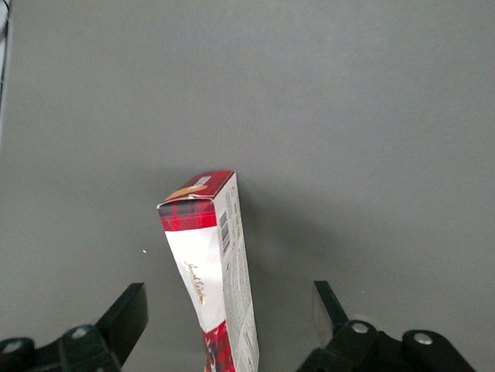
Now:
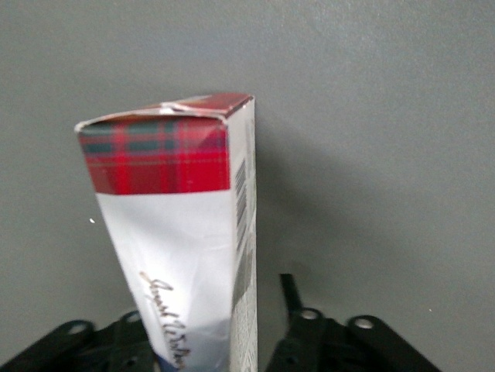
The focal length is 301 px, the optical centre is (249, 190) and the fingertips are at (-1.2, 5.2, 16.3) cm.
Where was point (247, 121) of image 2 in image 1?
[228, 190]
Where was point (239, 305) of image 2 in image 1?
[231, 280]
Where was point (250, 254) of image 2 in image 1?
[238, 257]
